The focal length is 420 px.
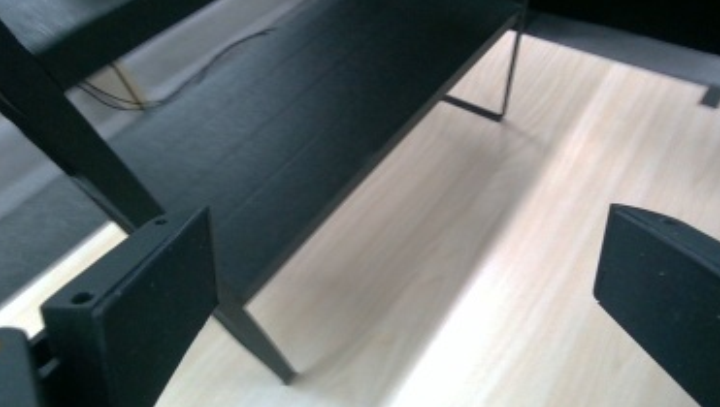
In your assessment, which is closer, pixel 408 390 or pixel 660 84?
pixel 408 390

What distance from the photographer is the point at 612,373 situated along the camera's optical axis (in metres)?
0.350

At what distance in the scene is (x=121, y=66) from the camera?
153.3cm

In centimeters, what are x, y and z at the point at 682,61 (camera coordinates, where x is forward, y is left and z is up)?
(128.6, -100.5, 44.6)

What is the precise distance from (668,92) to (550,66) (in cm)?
14.9

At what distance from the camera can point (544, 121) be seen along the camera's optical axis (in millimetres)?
524

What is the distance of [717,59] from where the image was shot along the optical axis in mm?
1234

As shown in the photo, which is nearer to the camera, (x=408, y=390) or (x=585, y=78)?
(x=408, y=390)

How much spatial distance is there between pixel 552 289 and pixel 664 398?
0.378ft

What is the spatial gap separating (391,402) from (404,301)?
0.307 ft

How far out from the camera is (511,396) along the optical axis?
35.1cm

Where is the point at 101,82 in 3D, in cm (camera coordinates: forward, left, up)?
(151.8, 93.8, 44.2)

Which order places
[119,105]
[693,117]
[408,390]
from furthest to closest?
[119,105] → [693,117] → [408,390]

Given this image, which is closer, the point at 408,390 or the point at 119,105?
the point at 408,390

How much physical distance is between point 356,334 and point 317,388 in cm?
5.8

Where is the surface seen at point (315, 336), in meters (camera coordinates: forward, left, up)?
(0.403, 0.042, -0.126)

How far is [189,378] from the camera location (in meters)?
0.388

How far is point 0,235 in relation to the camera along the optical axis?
1337 mm

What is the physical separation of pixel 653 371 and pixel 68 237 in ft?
4.901

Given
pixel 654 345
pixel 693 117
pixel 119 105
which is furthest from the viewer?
pixel 119 105

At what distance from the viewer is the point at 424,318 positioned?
401 mm

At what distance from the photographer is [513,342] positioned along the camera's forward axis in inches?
14.83

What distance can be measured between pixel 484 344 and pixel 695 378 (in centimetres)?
32.9
